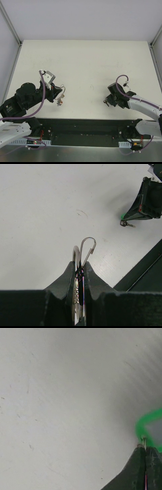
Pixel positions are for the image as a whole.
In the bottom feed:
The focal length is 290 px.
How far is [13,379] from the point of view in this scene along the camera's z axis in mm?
197

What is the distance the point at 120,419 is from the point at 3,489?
176mm

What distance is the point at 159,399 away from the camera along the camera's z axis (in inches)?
5.37

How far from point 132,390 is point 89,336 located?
3.4cm

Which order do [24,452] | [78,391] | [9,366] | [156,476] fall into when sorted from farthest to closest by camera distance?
[24,452] → [9,366] → [78,391] → [156,476]

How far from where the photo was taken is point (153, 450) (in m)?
0.130

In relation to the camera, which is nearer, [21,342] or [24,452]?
[21,342]

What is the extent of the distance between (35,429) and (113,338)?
0.100 metres

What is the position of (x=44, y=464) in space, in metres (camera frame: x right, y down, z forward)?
(-0.026, 0.042, 0.227)

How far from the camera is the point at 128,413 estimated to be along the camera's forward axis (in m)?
0.152

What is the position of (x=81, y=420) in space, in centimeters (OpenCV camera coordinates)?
(0.1, 0.7, 17.8)

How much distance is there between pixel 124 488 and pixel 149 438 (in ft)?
0.222

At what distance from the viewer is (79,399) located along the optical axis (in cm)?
17.0

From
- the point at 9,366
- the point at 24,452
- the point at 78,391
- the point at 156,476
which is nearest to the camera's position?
the point at 156,476

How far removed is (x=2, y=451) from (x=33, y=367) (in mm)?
101

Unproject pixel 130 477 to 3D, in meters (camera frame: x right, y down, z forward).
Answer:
(0.017, 0.024, 0.097)

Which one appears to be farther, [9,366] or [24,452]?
[24,452]

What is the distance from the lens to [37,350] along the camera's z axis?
171 millimetres

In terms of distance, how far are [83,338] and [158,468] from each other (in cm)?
7.7

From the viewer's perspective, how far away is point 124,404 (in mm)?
151

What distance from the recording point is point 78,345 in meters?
0.152

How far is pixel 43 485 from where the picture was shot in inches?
9.57

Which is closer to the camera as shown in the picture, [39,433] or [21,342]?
[21,342]
